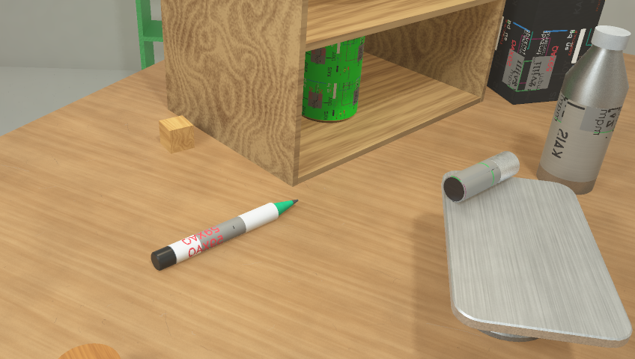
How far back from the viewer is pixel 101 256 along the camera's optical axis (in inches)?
18.91

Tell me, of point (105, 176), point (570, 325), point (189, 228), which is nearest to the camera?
point (570, 325)

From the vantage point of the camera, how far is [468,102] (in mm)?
767

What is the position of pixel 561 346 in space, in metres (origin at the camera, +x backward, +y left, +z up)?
(-0.430, -0.171, -0.117)

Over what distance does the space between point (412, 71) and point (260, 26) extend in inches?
14.04

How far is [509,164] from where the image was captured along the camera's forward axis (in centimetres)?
48.2

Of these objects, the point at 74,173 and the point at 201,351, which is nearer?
the point at 201,351

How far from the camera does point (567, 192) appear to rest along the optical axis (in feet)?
1.59

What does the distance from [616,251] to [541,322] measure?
21.7 cm

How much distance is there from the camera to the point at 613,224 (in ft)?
1.86

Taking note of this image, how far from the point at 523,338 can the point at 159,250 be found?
272 millimetres

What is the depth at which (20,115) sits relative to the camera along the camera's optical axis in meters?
2.65

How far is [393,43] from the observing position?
857 millimetres

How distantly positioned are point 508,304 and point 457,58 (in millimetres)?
485

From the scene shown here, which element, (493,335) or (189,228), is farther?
(189,228)

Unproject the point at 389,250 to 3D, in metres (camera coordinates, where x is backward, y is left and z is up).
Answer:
(-0.511, -0.060, -0.059)

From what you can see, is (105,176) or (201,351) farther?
(105,176)

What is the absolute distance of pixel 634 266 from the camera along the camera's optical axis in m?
0.51

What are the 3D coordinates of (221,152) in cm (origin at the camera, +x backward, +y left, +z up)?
(-63.3, 9.9, 2.8)

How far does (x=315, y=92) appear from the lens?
0.67m

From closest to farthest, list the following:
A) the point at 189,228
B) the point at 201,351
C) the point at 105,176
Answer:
the point at 201,351
the point at 189,228
the point at 105,176

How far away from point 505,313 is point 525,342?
0.280 feet

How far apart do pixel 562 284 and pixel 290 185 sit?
275 mm
